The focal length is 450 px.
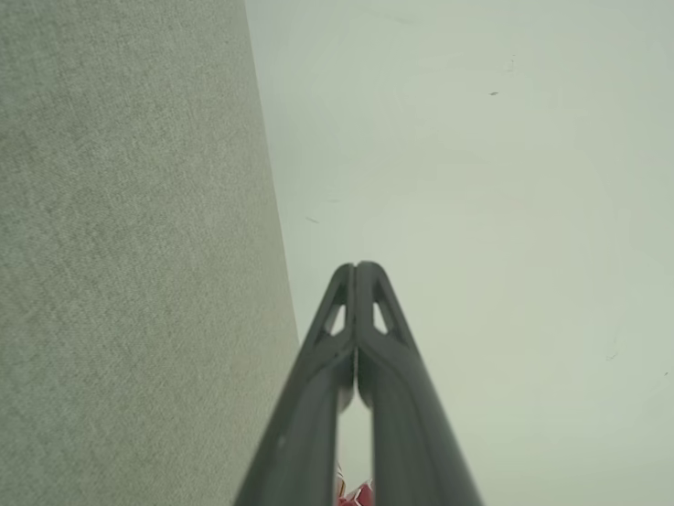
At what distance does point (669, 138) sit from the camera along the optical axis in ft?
1.381

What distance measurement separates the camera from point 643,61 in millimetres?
392

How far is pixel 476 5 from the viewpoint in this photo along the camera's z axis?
1.465ft

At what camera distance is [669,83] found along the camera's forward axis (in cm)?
40.0

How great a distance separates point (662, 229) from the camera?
18.26 inches
